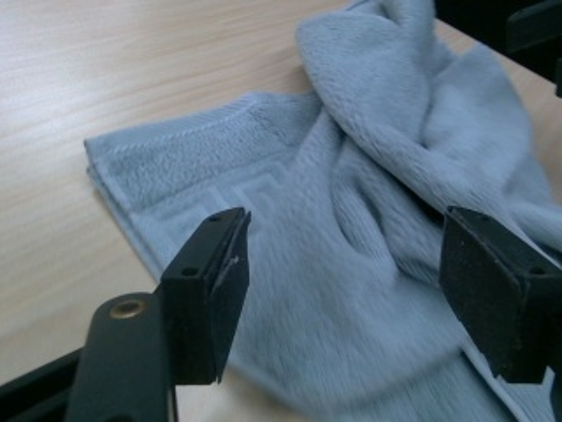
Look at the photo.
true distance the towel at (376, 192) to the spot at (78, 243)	145mm
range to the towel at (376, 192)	179mm
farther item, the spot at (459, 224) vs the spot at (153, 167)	the spot at (153, 167)
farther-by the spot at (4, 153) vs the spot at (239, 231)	125mm
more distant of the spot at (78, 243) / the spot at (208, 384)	the spot at (78, 243)
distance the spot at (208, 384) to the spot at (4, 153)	208mm
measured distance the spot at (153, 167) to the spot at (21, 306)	91mm
